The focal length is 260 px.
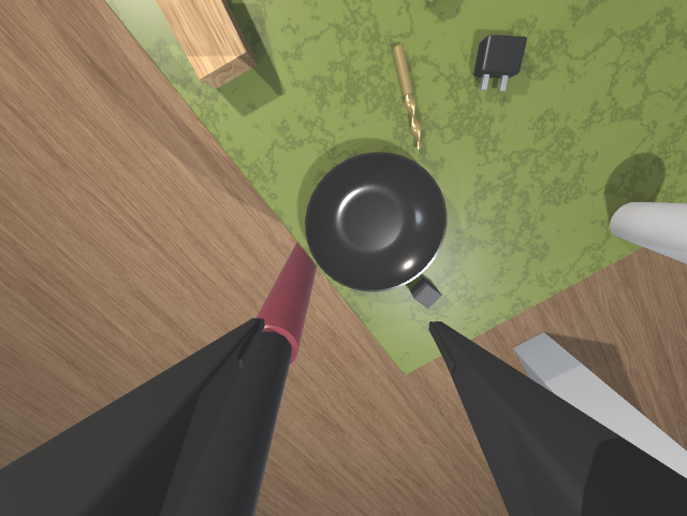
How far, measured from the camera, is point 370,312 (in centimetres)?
42.6

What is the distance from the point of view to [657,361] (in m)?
1.45

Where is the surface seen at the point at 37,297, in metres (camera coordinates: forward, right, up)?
(1.264, -1.487, -0.190)

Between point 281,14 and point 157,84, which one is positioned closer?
point 281,14

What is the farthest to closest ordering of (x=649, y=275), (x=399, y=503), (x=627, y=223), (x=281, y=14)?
1. (x=399, y=503)
2. (x=649, y=275)
3. (x=627, y=223)
4. (x=281, y=14)

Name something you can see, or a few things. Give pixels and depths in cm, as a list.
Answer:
- cup [654, 227]: 32.0 cm
- plug [499, 58]: 28.8 cm
- cube [425, 292]: 38.2 cm
- bowl [376, 221]: 37.0 cm
- block [209, 39]: 26.7 cm

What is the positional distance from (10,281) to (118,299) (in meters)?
0.49

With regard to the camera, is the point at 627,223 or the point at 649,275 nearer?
the point at 627,223

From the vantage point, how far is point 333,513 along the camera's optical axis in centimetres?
189.3

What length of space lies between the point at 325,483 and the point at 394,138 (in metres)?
2.22

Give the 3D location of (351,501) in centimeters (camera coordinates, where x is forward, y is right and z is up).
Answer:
(184.8, 5.7, -172.4)

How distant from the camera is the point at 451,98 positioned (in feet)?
1.06

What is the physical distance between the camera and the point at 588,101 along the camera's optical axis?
32.5 cm

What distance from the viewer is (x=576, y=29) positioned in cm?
30.0

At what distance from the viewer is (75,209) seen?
3.680 ft

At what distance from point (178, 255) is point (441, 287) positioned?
1.21 metres

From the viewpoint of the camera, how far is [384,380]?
4.821ft

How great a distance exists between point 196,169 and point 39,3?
0.68 m
